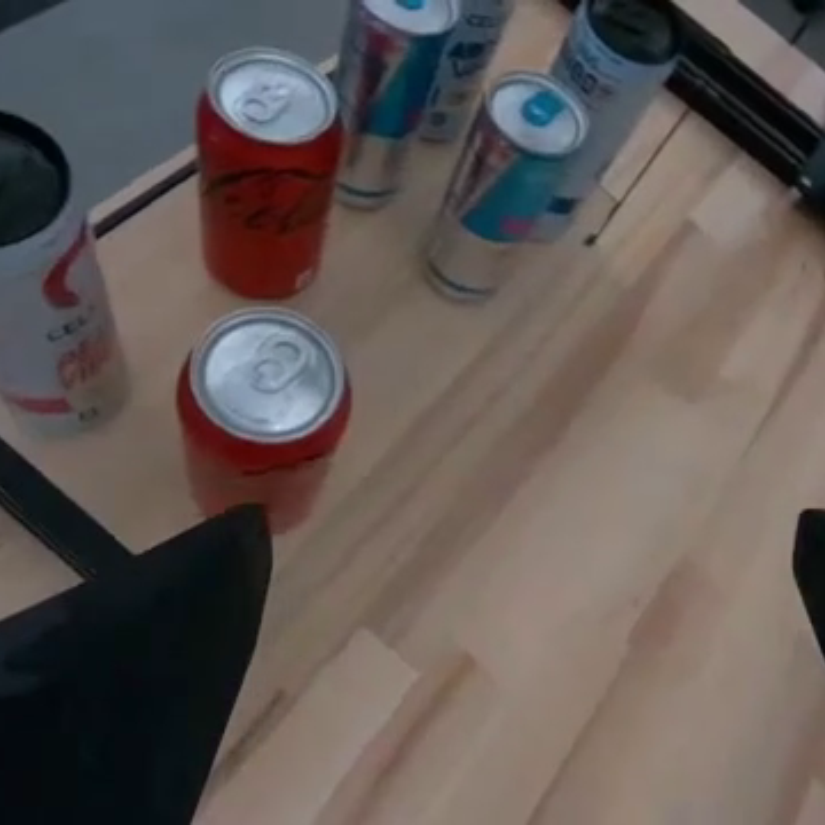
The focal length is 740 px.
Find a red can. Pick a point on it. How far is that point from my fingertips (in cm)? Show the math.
Where the fingertips would meet: at (555, 549), depth ~ 11.0 cm
Red can: at (269, 129), depth ~ 31.6 cm
Ahead = object depth - fingertip depth = 31.6 - 11.0 = 20.6 cm
Right of the fingertips ~ -10.3 cm
Down from the fingertips ~ -14.3 cm
Distance = sqrt(ahead**2 + right**2 + down**2) = sqrt(20.6**2 + (-10.3)**2 + (-14.3)**2) = 27.1 cm
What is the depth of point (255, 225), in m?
0.353
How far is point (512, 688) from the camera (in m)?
0.423
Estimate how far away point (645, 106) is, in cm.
38.9
